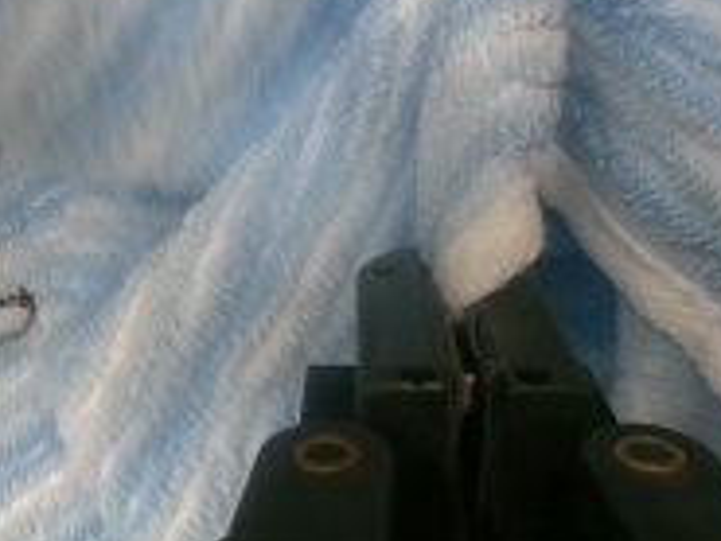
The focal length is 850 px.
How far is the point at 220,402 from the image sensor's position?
0.121m

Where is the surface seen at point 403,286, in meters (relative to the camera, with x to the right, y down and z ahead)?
(0.005, 0.002, 0.098)

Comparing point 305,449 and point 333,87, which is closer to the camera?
point 305,449

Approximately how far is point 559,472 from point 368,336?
0.023 metres

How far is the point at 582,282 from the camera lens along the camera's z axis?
141 mm

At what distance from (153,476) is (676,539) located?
0.083 meters

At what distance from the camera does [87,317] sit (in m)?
0.148

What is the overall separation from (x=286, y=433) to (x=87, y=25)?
0.108 metres

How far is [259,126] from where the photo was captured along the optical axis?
152 mm

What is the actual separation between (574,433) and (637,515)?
13mm

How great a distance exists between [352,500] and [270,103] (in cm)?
10.1

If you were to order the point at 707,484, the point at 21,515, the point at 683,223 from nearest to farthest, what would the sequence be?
the point at 707,484, the point at 683,223, the point at 21,515

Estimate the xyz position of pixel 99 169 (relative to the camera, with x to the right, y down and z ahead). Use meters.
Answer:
(-0.047, -0.018, 0.153)

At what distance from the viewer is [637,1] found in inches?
4.60

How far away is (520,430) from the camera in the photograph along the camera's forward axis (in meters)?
0.077

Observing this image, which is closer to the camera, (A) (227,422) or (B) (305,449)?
(B) (305,449)

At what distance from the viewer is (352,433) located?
75 millimetres

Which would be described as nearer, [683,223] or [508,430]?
[508,430]

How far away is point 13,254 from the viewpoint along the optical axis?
150 millimetres

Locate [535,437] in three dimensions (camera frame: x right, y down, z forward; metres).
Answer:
(0.016, 0.015, 0.078)

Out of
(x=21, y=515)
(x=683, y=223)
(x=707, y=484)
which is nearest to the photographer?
(x=707, y=484)

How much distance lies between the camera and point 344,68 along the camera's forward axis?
0.118 metres
